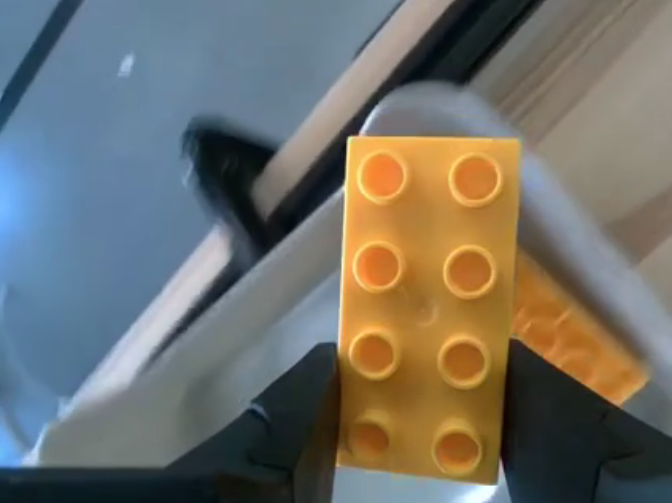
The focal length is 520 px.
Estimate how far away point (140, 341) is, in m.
0.27
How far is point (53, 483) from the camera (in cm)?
3.5
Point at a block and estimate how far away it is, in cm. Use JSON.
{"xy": [431, 186], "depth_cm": 9.1}
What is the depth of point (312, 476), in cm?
7.1
